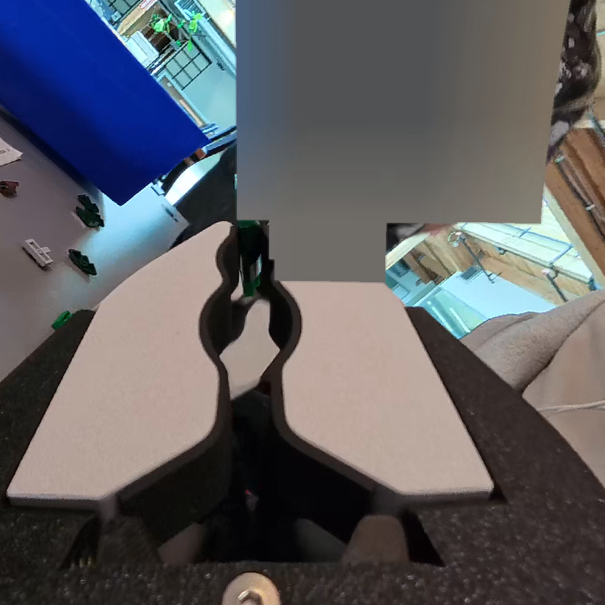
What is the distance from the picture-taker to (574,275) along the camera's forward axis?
16.955ft

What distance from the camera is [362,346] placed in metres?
0.089

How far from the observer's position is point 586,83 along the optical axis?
0.233m

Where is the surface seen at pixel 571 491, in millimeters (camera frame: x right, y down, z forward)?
(33, 24, 70)

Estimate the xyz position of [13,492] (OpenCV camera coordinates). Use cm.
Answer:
(-3.8, 2.4, 6.3)

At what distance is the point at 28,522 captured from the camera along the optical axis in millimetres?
60

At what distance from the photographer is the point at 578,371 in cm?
34.4

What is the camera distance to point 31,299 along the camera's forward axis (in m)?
0.220

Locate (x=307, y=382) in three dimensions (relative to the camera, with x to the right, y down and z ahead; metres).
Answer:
(0.000, 0.012, 0.081)

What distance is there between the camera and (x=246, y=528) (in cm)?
22.8

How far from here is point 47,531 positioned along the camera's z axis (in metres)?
0.060

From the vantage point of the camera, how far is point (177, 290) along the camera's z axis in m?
0.099
